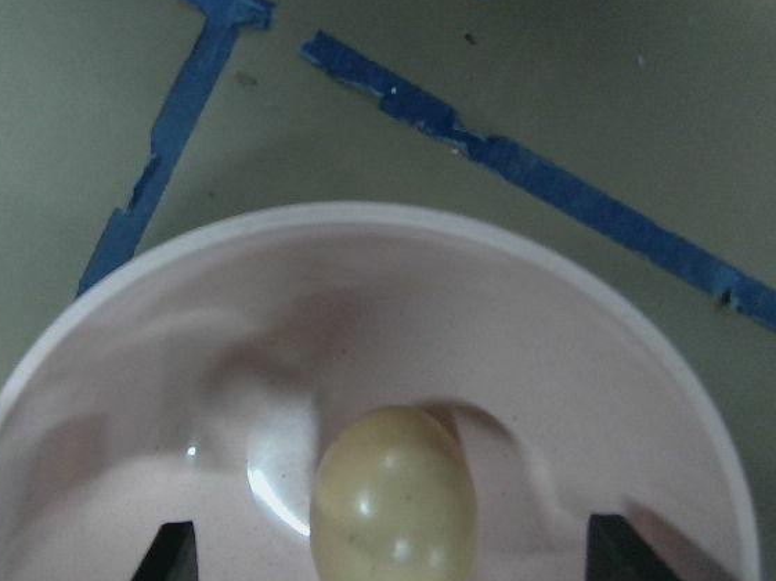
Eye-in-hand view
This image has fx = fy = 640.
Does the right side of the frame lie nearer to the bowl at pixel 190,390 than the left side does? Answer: no
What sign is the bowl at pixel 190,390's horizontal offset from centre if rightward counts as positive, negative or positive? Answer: negative
